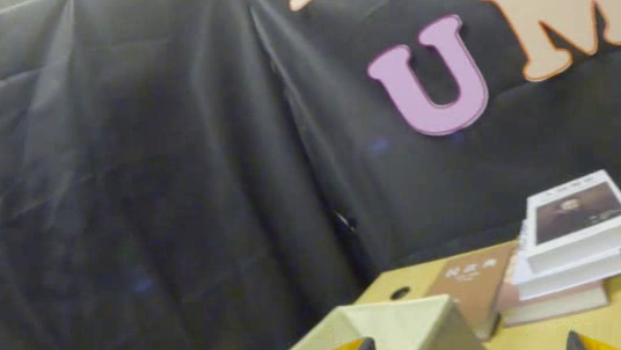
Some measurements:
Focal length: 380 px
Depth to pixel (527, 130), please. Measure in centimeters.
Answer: 87.4 cm
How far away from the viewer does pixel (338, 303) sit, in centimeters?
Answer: 115.1 cm
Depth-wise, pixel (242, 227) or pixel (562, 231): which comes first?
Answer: pixel (562, 231)
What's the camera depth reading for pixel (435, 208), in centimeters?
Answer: 113.9 cm
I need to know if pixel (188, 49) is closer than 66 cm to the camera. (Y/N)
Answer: N
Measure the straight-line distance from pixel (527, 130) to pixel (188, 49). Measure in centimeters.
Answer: 111.8 cm
